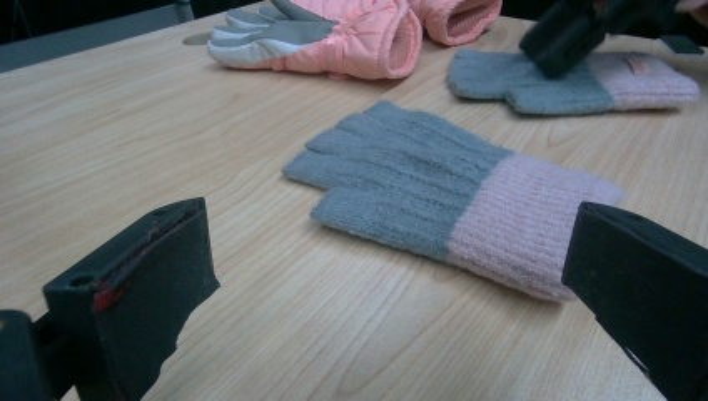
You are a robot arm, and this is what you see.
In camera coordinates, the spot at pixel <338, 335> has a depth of 0.13 m.
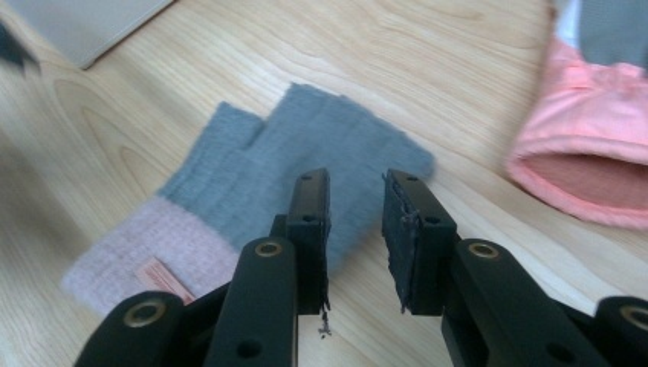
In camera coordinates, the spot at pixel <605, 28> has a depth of 0.17 m.
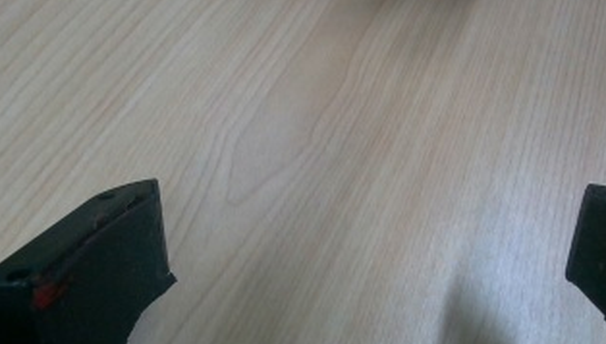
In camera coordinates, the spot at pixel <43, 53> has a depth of 0.17 m.
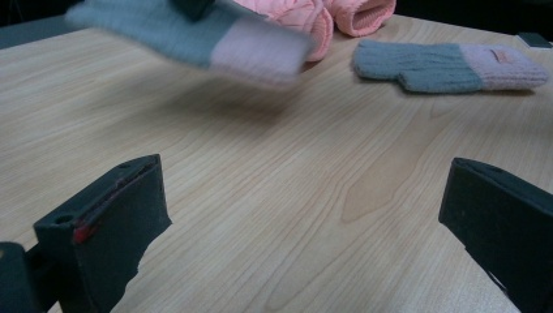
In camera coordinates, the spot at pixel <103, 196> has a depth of 0.07 m.
